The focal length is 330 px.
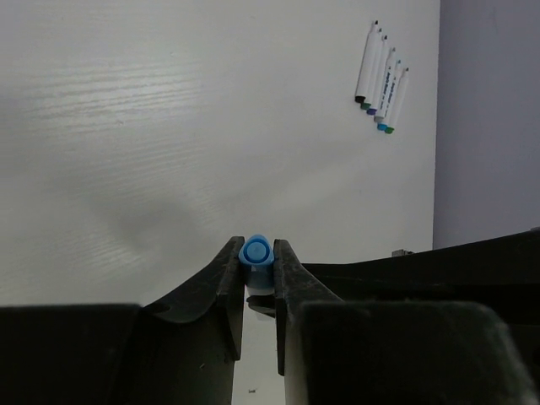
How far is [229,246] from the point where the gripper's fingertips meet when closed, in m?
0.025

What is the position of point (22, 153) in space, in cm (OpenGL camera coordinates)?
(-14.7, 3.1, -19.2)

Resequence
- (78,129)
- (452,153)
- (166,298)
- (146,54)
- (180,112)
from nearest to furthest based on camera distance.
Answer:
(166,298), (78,129), (146,54), (180,112), (452,153)

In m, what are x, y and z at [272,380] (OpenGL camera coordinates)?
(0.001, -0.205, -0.390)

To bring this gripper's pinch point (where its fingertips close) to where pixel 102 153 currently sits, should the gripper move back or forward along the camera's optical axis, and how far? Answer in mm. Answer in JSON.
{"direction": "forward", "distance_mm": 73}

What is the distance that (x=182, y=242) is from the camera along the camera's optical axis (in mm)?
277

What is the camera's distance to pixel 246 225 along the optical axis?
325mm

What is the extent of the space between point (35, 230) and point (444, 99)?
697mm

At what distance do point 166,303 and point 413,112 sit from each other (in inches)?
22.69

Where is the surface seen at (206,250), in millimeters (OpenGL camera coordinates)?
(-59, -38, -295)

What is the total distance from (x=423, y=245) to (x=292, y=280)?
0.672 meters

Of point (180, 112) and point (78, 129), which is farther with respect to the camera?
point (180, 112)

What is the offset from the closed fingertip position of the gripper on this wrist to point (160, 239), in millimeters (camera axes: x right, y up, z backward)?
(-83, -9, -113)

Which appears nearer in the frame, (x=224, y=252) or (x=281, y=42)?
(x=224, y=252)

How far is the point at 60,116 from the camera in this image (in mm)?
202

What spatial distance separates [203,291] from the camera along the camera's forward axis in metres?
0.085

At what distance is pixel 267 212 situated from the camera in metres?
0.342

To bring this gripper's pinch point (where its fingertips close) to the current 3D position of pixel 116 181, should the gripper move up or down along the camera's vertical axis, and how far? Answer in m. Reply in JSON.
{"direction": "up", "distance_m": 0.034}

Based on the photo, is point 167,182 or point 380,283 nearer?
point 380,283

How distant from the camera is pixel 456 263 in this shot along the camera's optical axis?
0.132m

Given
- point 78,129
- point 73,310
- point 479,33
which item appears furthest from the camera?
point 479,33

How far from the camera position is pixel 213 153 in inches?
11.26

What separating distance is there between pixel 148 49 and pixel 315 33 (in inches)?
7.70

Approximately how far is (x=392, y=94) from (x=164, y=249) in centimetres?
40.3

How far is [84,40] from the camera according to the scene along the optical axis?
20.5 cm

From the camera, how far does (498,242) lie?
4.98 inches

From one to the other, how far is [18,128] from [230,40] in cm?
17.4
